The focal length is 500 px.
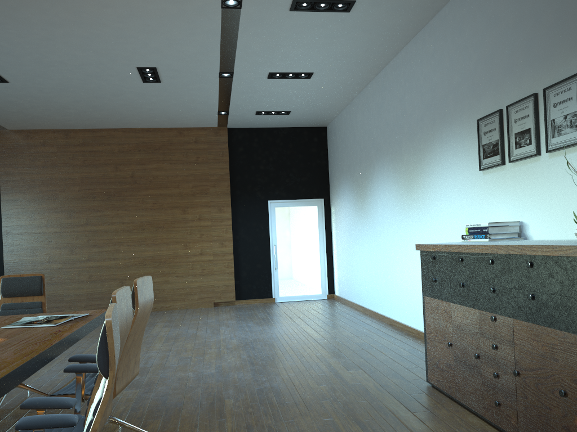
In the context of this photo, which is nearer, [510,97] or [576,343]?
[576,343]

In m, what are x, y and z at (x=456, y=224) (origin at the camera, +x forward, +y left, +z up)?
(5.23, -1.76, 0.15)

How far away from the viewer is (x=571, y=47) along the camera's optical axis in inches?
137

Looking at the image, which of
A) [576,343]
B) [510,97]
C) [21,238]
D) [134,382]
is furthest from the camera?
[21,238]

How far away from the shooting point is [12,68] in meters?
6.49

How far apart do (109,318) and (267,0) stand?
431 centimetres

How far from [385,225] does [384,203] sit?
0.33m

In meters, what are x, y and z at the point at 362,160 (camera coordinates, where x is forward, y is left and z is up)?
(8.38, -1.23, 1.32)

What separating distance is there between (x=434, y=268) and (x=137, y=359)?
7.96ft

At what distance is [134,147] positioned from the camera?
33.0 feet

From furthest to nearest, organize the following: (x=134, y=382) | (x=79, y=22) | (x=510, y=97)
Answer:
(x=79, y=22), (x=134, y=382), (x=510, y=97)

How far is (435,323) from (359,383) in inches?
35.9

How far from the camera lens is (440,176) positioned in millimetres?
5552

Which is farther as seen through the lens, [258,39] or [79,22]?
[258,39]

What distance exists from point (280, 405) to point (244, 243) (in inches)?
262

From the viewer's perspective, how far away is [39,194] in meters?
9.78

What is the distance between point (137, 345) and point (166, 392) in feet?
3.97

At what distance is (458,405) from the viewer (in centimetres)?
381

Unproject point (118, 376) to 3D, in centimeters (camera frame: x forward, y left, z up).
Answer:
(312, 106, -86)

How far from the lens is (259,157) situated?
1052 cm

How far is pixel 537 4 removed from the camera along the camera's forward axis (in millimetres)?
3811

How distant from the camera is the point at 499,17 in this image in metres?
4.30

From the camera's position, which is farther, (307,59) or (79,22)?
(307,59)
